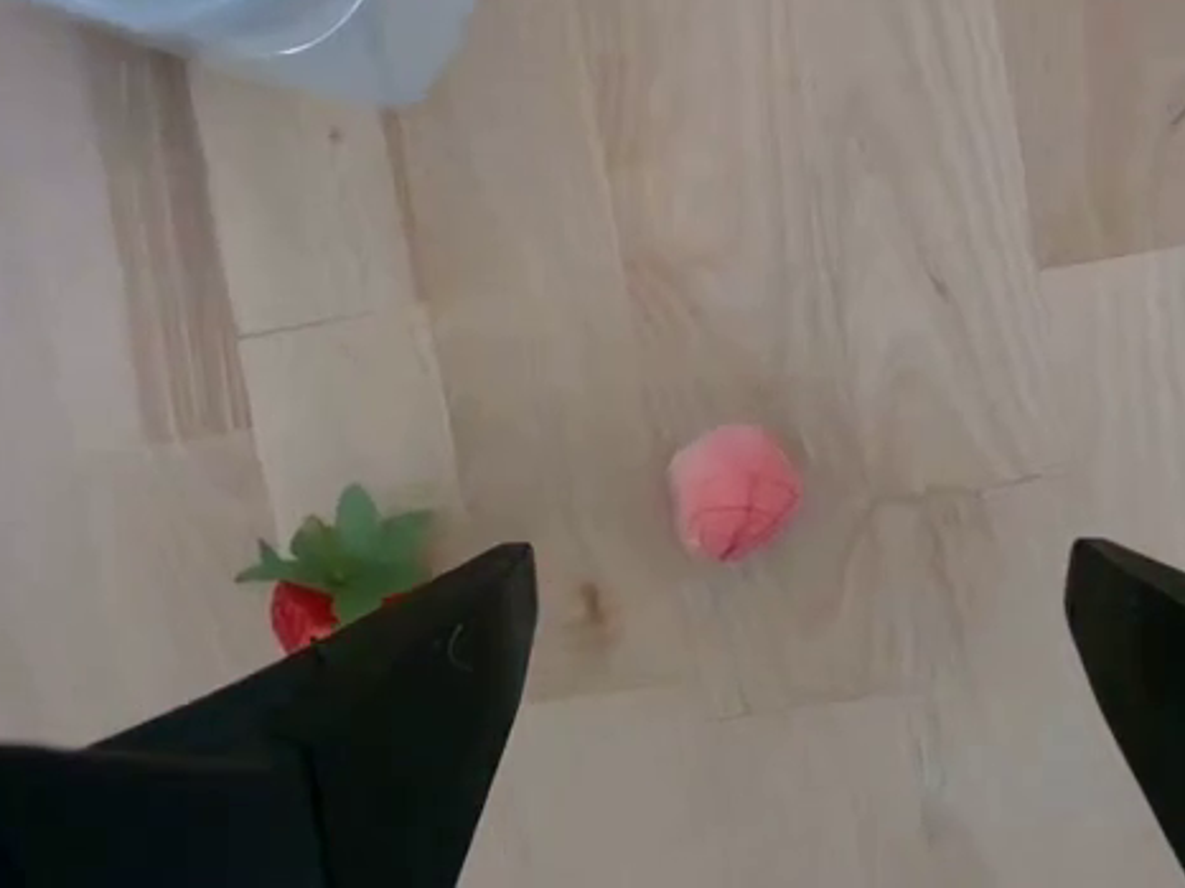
Query: Someone wants to drag the strawberry @ (331, 578) to the pink ball. Do they drag it right or left in the picture?
A. left
B. right
Result: B.
Query: width of the pink ball less than 60 mm?
A. No
B. Yes
Result: B.
